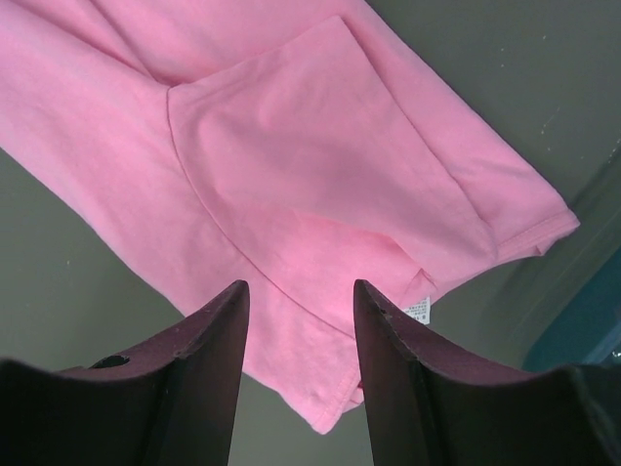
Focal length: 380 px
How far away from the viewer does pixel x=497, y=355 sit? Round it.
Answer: It's 29 cm away.
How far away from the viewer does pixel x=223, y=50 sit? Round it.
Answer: It's 22 cm away.
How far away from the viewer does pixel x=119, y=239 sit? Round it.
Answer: It's 24 cm away.
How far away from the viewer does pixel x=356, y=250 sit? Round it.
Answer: It's 25 cm away.
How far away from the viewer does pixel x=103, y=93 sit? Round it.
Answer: It's 22 cm away.
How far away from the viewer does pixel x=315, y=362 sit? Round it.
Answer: It's 27 cm away.
